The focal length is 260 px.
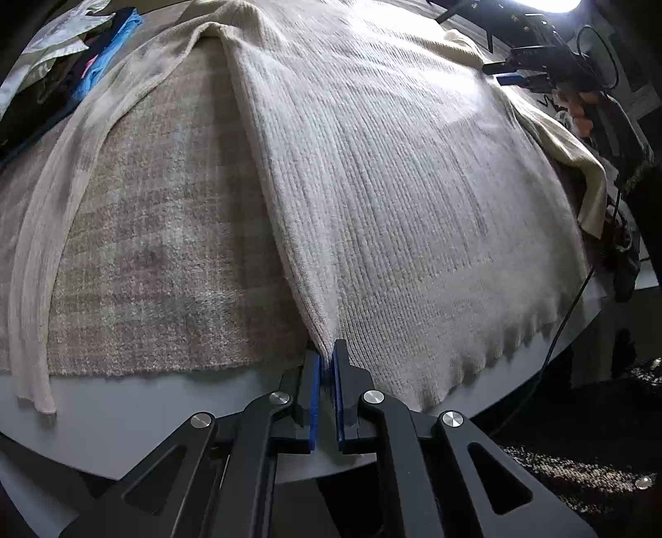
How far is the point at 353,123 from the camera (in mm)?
144

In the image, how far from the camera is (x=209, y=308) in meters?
0.110

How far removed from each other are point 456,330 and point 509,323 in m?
0.062

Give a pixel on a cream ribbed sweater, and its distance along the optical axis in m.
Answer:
(393,186), 0.144 m

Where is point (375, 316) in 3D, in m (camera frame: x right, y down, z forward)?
(0.024, 0.019, 0.129)

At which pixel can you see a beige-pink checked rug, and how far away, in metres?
[157,231], 0.110 metres

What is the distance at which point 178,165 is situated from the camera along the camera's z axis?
117mm

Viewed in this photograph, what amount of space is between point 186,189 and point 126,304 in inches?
2.70

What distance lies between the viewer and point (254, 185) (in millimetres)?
125

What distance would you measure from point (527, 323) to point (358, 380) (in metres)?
0.179

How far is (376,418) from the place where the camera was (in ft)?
0.231

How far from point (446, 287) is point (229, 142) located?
6.15 inches

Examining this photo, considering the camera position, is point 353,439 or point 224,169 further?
point 224,169

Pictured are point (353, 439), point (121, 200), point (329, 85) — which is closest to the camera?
point (353, 439)

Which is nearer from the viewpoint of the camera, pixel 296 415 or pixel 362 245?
pixel 296 415

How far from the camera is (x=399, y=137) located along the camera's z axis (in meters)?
0.152

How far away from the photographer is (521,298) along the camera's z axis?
16.8cm

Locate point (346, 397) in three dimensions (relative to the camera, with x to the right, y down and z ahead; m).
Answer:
(0.006, 0.039, 0.078)

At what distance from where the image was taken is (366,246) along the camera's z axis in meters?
0.132
